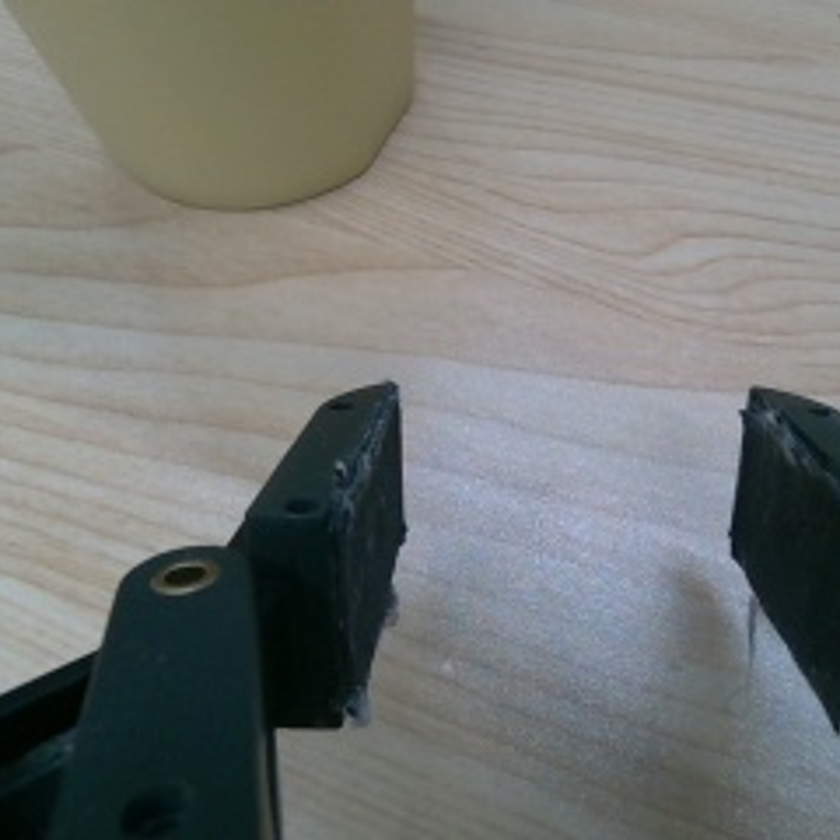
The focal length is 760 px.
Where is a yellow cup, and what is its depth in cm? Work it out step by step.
Position in the image: (239, 96)
Edge pixels: (78, 105), (404, 105)
Apparent span = 404 - 78 = 326 px
Actual span ~ 6.4 cm
Distance from the camera = focal length * actual span / apparent span = 760 * 6.4 / 326 = 14.9 cm
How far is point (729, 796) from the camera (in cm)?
10.2
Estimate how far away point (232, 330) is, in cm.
14.5
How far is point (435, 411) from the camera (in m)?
0.135
